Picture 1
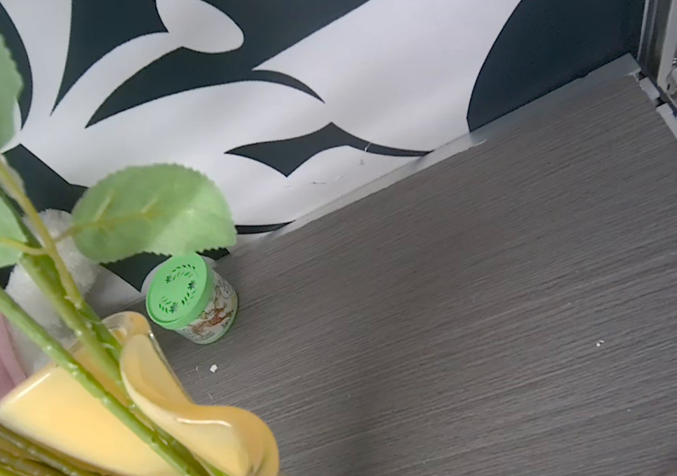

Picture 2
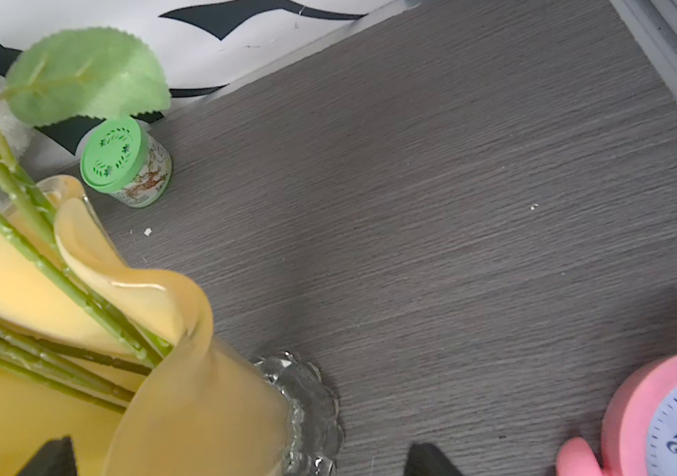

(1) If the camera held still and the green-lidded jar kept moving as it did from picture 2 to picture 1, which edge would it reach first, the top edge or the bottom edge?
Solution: The bottom edge
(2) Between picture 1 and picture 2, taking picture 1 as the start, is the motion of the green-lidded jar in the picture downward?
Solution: No
